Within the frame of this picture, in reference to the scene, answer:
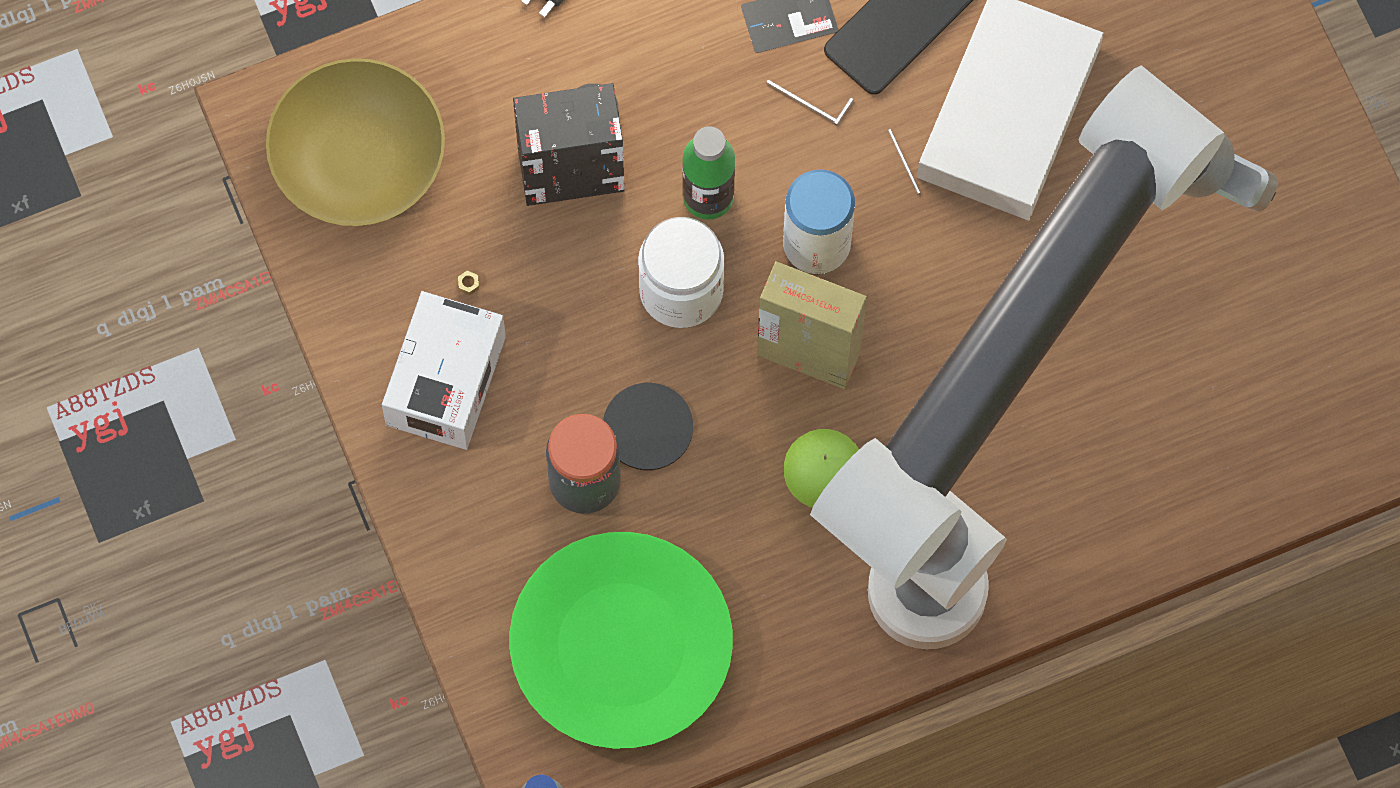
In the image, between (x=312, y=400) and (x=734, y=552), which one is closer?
(x=734, y=552)

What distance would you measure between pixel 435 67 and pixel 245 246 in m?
0.663

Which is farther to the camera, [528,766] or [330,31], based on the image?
[330,31]

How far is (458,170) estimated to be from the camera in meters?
4.443

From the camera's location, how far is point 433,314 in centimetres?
432.7

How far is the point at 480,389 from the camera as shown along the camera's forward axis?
432.4cm

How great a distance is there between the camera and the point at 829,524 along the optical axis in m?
3.790

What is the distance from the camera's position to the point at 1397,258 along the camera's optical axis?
4.420 meters

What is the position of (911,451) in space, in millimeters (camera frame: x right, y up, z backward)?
(176, -48, -3790)

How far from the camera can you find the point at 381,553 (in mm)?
4965

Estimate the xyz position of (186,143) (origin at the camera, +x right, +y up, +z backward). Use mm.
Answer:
(-577, 281, -5108)

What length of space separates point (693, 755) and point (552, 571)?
220mm

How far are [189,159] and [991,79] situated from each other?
109.1 cm

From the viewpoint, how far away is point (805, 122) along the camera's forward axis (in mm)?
4460

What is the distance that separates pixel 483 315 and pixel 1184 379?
678 mm

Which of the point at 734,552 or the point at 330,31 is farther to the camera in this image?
the point at 330,31

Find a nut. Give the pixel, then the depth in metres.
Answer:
(471, 288), 4.396 metres

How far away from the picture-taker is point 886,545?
3.761 m
